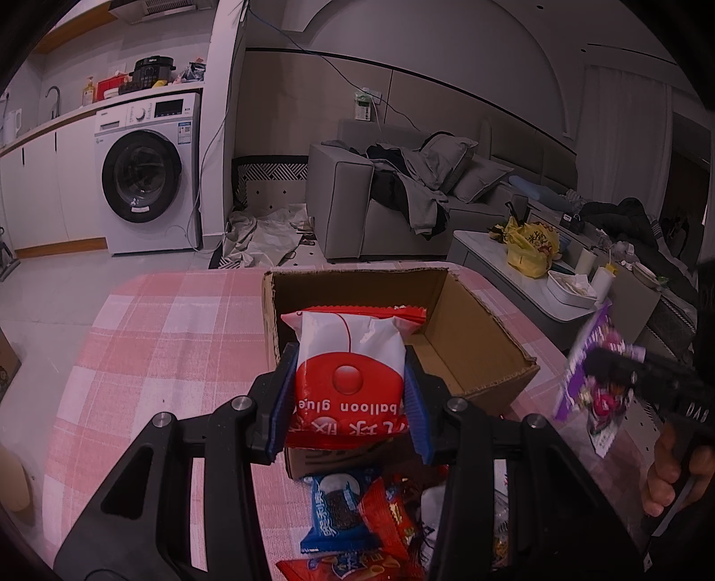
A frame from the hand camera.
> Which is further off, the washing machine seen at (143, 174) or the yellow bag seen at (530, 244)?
the washing machine
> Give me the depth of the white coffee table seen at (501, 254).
about 1.28 m
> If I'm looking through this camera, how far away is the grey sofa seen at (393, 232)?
about 2.08 m
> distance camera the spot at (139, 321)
about 0.35 m
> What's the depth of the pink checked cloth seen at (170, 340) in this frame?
about 0.34 m
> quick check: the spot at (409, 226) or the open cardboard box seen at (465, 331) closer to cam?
the open cardboard box seen at (465, 331)
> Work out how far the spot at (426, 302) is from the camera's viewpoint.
about 0.39 m
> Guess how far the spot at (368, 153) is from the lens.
about 2.27 m
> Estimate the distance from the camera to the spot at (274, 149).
about 2.37 m
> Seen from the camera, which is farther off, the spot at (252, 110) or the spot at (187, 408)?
the spot at (252, 110)
